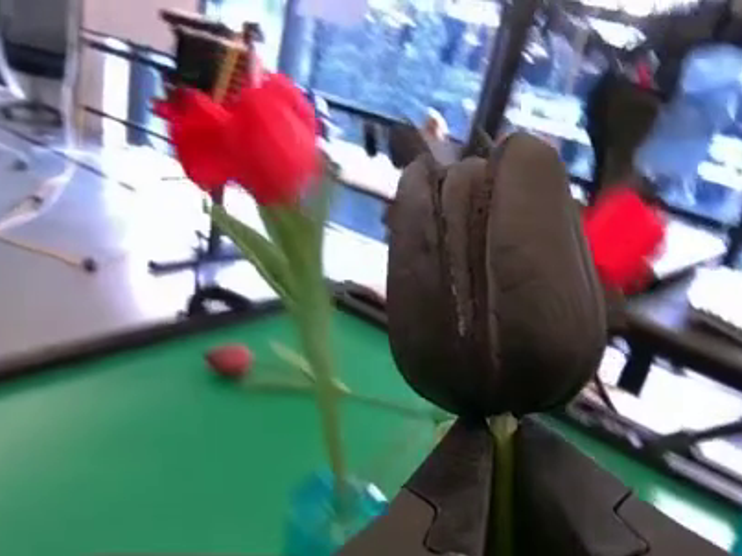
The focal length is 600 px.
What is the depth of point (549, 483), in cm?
7.5
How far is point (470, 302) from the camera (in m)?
0.096
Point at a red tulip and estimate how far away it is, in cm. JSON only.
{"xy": [621, 221], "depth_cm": 29.7}
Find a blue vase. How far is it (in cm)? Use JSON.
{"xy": [321, 525], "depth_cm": 37.6}
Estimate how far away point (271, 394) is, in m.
0.641
